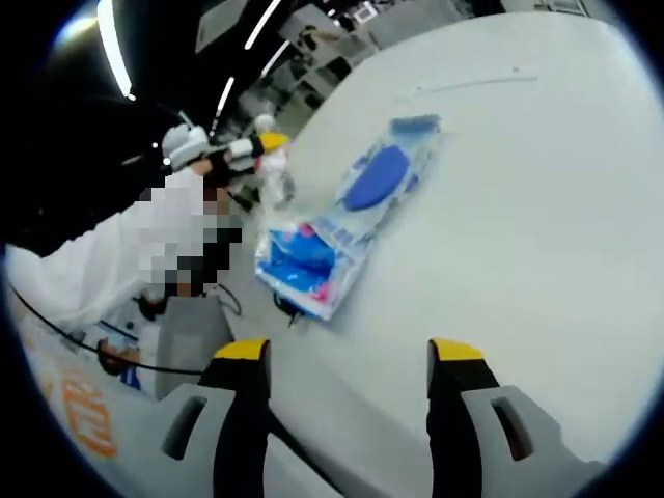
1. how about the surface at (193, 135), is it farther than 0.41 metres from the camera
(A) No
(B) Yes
A
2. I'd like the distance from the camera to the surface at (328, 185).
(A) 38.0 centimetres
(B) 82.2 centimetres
A
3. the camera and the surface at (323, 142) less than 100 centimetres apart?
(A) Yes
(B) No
A
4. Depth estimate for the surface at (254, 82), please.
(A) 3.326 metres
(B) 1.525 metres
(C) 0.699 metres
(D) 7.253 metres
A
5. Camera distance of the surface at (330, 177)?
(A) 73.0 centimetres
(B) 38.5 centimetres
B
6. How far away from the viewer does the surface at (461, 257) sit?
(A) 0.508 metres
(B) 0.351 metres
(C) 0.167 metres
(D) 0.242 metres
C
